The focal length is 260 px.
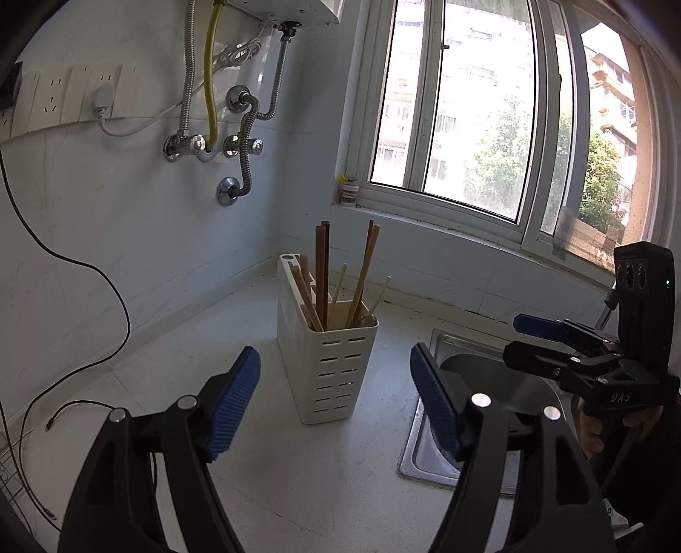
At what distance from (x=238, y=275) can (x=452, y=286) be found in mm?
542

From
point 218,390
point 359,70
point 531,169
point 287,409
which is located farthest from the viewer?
point 359,70

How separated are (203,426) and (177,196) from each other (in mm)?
459

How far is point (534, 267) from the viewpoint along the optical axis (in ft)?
1.663

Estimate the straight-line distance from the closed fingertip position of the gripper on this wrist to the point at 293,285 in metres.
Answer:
0.212

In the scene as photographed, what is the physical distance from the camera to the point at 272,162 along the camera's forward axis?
608 millimetres

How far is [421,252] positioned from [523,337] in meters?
0.372

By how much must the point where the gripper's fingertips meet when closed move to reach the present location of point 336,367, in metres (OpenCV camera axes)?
(0.001, 0.057, 0.154)

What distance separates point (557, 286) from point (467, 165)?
1.322 feet

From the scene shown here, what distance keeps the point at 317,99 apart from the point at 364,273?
55.2 centimetres

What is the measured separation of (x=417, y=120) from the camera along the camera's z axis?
0.585m

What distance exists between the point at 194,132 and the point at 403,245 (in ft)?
1.741

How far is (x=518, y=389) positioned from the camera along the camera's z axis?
48.9 cm

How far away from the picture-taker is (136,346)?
0.373 metres

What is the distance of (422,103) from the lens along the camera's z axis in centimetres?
56.0

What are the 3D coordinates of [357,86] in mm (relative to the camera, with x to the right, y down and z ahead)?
(56, -541, 558)

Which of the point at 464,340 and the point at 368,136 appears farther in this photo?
the point at 368,136

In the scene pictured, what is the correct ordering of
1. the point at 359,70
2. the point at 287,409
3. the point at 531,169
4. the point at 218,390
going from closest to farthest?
1. the point at 218,390
2. the point at 287,409
3. the point at 531,169
4. the point at 359,70

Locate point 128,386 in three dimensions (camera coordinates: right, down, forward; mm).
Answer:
(-341, 165, 302)

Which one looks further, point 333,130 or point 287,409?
point 333,130

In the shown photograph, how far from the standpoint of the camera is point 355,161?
25.93 inches

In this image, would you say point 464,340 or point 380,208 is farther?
point 380,208

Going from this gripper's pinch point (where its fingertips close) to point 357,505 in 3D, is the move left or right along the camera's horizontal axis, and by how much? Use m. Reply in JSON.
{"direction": "right", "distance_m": 0.025}

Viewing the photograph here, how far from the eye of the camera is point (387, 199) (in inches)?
26.34

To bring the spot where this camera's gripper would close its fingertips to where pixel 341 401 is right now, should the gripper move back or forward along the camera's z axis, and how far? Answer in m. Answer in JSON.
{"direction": "forward", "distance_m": 0.189}

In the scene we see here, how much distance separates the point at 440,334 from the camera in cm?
56.7

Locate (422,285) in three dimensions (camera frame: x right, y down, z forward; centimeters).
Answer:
(22.1, -0.1, 64.6)
